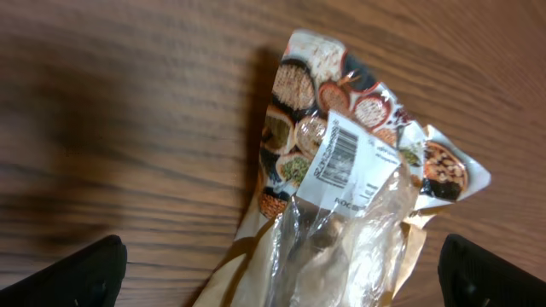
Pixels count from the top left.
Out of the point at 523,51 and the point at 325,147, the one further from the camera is the point at 523,51.
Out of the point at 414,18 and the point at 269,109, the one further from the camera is the point at 414,18.
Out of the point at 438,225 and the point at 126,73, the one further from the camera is the point at 438,225.
